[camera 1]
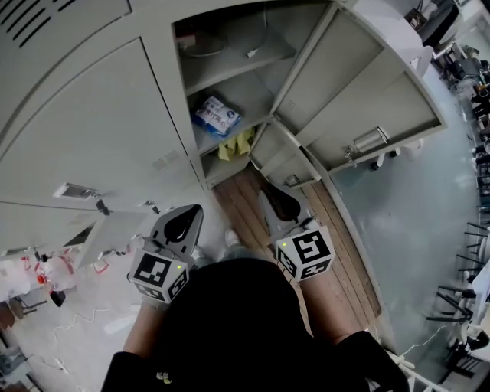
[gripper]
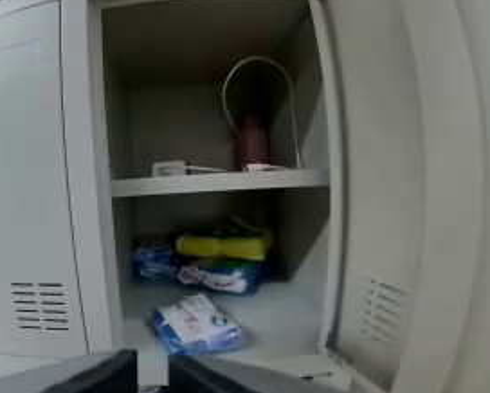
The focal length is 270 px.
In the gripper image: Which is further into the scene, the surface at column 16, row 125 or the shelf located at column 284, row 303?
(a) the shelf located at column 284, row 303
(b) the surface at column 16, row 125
(a)

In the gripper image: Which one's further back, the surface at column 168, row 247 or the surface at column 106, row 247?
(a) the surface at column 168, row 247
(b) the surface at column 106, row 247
(a)

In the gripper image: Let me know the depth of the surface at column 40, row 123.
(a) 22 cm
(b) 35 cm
(a)

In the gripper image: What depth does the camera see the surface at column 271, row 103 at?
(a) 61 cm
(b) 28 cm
(a)

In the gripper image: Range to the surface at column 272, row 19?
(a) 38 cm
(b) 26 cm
(a)

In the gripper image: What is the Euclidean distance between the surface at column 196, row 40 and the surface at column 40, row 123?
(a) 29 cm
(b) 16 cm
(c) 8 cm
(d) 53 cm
(a)

